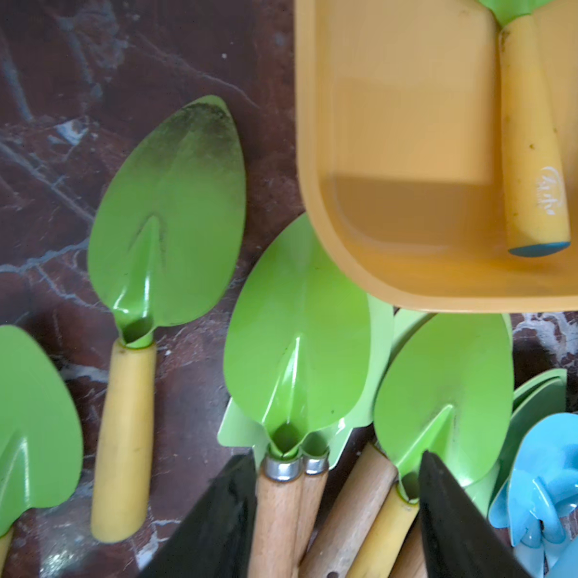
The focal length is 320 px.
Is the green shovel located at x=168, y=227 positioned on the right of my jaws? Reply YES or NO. NO.
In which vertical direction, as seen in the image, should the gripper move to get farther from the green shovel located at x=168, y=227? Down.
